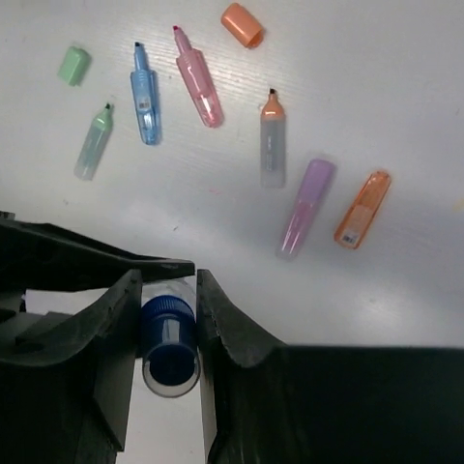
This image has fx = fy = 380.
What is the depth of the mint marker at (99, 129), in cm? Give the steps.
Real size ≈ 10.5 cm
Endpoints: (81, 179), (110, 103)
Size in the image = √((110 - 81)² + (179 - 103)²) = 81 px
Distance = focal length × real size / size in the image = 380 × 10.5 / 81 = 49.3 cm
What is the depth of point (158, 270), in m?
0.161
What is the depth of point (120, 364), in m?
0.099
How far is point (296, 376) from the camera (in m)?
0.033
